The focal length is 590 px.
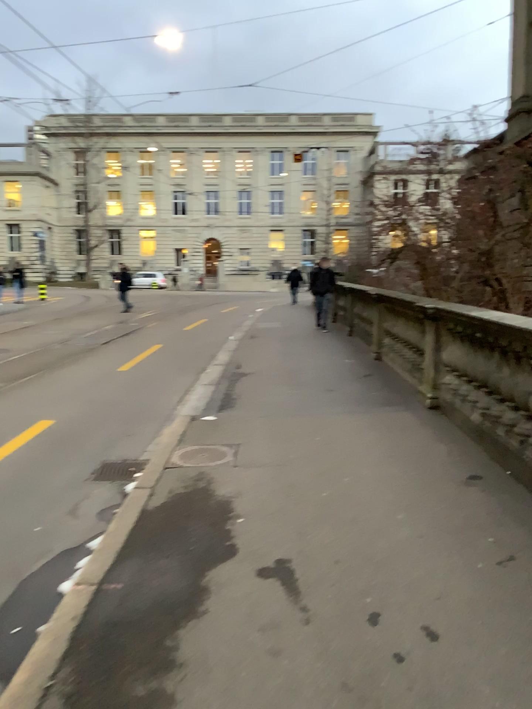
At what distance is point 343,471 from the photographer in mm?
4262

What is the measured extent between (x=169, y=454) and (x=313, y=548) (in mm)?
1959

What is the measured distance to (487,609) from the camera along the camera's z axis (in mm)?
2527

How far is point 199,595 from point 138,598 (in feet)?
0.92

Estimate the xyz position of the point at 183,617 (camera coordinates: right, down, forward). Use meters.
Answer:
(-0.36, 1.17, 2.54)

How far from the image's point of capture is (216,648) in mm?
2334

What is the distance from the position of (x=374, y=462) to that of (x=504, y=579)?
1.69m

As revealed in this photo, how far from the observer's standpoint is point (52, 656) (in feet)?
7.62

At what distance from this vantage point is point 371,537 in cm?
323

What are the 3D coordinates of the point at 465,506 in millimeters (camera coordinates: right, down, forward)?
(1225, 978, 3580)

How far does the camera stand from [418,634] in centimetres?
238

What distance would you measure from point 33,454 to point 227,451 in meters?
1.65

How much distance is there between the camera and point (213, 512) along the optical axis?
3.62m

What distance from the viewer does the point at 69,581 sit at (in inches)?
116

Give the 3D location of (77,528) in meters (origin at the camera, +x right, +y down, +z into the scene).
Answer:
(-1.15, 1.12, 3.60)

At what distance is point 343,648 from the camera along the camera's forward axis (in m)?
2.31
